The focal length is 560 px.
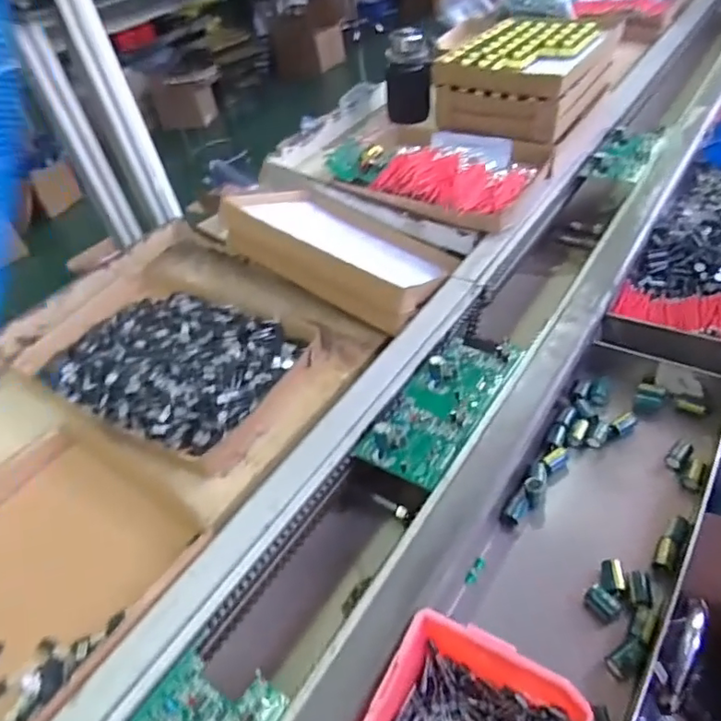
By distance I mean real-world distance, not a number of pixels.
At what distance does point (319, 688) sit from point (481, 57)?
1.010m

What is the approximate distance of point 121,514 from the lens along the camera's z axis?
0.555 meters

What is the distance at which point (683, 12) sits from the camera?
157.4cm

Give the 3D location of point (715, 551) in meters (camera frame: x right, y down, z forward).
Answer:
(0.635, 0.342, 1.002)

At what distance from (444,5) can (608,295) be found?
1592 millimetres

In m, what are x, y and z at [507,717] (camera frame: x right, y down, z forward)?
(0.106, 0.258, 0.405)

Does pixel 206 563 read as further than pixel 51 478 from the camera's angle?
No

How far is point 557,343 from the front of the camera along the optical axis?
64.3 cm

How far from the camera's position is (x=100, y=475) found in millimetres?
574

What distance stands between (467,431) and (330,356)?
230mm

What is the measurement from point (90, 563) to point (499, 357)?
0.478 m

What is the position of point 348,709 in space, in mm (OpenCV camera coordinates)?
(-9, 257, 414)

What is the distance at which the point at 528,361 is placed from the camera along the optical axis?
24.91 inches

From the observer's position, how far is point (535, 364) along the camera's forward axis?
24.55 inches

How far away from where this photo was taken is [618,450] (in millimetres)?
599

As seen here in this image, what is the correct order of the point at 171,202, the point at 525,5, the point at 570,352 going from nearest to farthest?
the point at 570,352, the point at 171,202, the point at 525,5

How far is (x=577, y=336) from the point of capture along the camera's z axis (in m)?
0.647

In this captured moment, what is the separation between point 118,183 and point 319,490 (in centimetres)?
84.8

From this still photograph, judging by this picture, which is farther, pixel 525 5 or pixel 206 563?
pixel 525 5

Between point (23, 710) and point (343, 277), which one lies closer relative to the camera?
point (23, 710)

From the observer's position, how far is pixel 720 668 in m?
0.962

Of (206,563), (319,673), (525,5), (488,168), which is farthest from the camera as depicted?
(525,5)

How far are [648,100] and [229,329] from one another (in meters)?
1.114
